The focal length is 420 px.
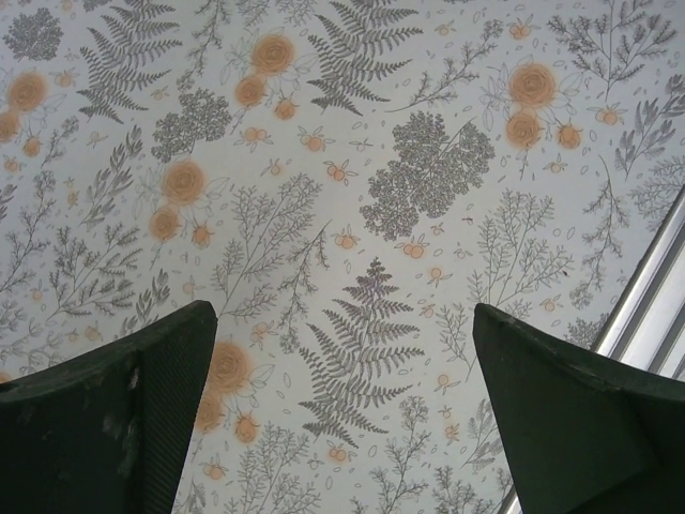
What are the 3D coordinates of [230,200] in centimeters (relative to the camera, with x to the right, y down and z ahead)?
(-9.9, -5.2, 38.3)

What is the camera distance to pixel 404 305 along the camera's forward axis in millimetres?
358

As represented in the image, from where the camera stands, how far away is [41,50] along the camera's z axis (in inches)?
16.53

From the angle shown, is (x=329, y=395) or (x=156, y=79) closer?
(x=329, y=395)

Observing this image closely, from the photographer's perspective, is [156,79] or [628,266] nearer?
[628,266]

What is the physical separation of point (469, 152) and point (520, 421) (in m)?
0.30

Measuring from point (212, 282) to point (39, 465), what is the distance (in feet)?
1.05

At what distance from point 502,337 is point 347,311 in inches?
9.79

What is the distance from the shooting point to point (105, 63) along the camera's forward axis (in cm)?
41.1

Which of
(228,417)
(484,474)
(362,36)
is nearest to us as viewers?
(484,474)

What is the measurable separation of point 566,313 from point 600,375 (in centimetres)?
29.9

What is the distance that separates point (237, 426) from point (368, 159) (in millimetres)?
261

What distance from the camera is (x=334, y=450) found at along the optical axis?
1.153 feet

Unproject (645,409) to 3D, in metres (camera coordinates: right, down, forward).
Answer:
(0.047, 0.023, 0.063)

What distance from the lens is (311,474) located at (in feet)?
1.15

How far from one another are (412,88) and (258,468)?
1.182 feet

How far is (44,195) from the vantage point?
0.40 metres

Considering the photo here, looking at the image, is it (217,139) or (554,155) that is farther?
(217,139)

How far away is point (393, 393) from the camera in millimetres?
352

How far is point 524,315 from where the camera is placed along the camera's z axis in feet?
1.14

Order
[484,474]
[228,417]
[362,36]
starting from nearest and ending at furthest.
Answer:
[484,474] → [228,417] → [362,36]

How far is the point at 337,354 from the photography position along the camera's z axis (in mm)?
360

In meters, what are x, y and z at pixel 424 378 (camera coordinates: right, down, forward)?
(0.072, 0.101, 0.351)
